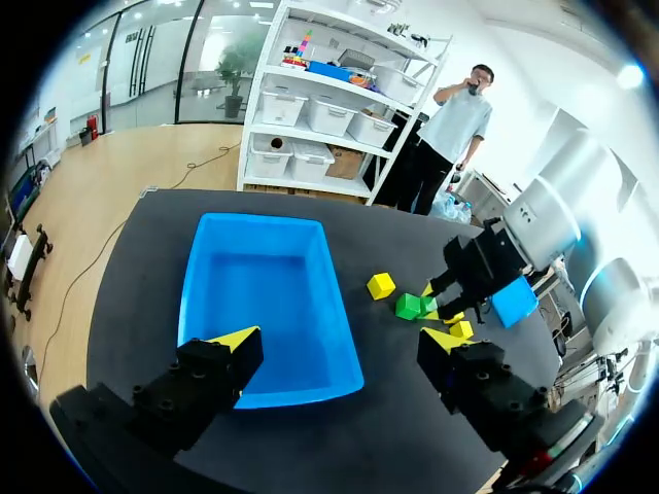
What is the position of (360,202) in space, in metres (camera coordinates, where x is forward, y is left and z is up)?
(1.923, -0.192, 0.447)

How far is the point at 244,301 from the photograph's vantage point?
0.850ft

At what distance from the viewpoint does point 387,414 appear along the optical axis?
0.714 feet

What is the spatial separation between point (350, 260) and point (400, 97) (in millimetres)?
1460

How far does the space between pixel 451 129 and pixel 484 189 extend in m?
1.83

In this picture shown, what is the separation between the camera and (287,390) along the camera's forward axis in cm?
20.4

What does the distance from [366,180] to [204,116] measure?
8.010 feet

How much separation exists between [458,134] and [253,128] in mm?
1351

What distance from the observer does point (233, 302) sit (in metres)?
0.25

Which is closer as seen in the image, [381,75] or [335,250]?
[335,250]

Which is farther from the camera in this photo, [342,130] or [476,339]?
[342,130]

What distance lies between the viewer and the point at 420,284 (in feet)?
1.33

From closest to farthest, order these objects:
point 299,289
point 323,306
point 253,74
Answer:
point 323,306, point 299,289, point 253,74

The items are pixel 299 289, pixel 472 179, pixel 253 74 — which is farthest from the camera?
pixel 472 179

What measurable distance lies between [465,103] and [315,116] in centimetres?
104.2

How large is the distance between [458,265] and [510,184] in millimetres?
3480

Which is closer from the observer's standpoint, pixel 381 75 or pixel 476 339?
pixel 476 339

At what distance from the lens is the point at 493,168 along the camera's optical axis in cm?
243.3

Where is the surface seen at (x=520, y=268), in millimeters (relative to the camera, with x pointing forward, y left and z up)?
(206, -232, -21)

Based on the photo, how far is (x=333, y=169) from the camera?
1.69 metres

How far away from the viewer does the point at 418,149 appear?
4.836 feet

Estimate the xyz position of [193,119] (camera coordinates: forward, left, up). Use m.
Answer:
(2.078, 2.036, 1.832)

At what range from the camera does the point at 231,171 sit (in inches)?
64.49
